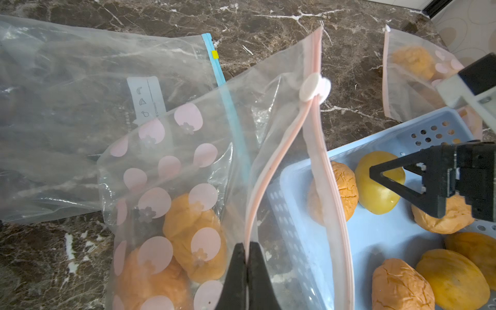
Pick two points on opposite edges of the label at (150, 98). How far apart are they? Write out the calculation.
Physical size ~ 3.9 cm
Edge pixels: (133, 101), (162, 97)
Size in pixels = sqrt((162 - 133)**2 + (101 - 97)**2) = 29 px
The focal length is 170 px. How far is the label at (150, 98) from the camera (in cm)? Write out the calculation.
Depth = focal length * physical size / size in pixels = 170 * 3.9 / 29 = 22.9 cm
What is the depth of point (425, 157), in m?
0.176
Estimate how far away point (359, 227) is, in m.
0.270
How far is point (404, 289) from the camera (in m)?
0.209
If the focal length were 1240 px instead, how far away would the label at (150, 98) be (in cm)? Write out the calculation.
Depth = focal length * physical size / size in pixels = 1240 * 3.9 / 29 = 166.8 cm
